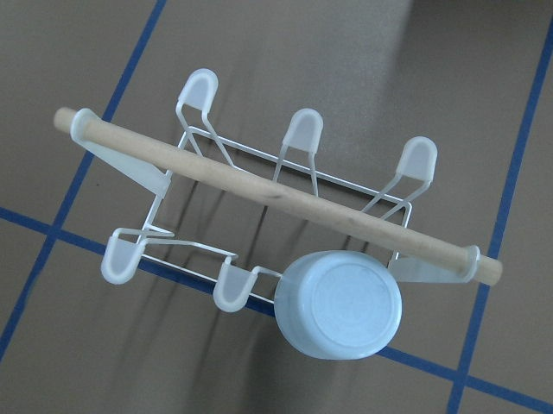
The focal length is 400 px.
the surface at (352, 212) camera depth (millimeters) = 209
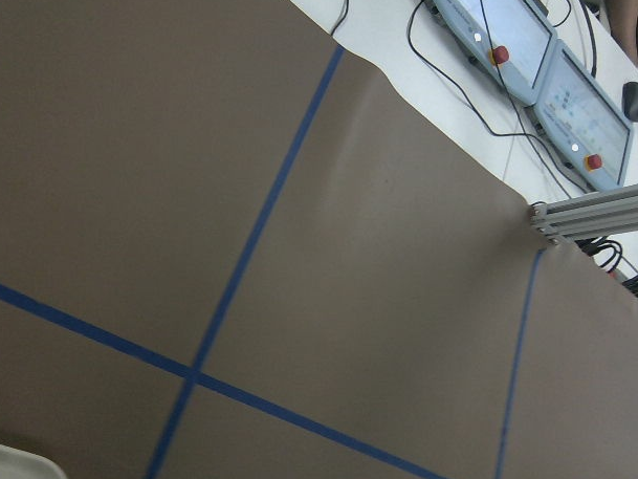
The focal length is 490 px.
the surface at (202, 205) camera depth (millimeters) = 448
